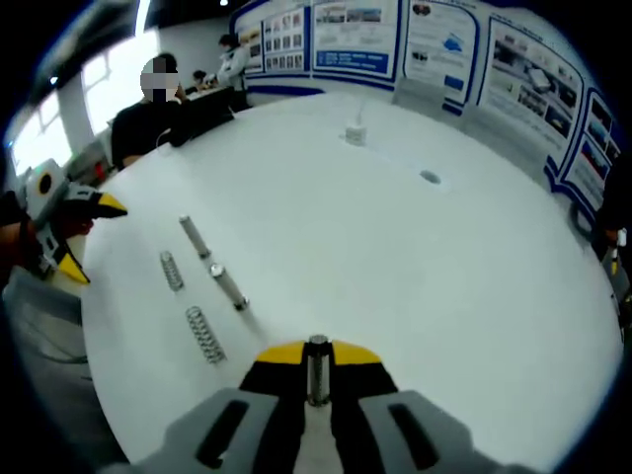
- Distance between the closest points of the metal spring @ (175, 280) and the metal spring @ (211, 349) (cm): 4
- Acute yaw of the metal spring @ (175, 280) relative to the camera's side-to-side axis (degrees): 46
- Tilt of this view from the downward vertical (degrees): 42
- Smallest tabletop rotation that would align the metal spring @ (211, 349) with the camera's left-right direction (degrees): 49
